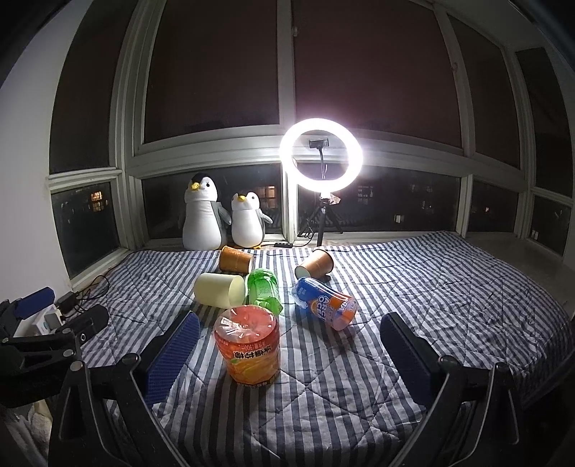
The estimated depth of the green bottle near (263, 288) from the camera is 431 millimeters.
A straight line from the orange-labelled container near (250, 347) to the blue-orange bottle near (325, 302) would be 184 millimeters long.
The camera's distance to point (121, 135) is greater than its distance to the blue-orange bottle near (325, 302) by 276 millimeters.
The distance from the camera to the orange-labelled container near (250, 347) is 238 millimeters.
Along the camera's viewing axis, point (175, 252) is 811 millimeters out.
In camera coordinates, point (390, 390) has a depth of 245 millimeters.
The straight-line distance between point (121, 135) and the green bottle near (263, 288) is 913 millimeters.
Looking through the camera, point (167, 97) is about 668 millimeters away.
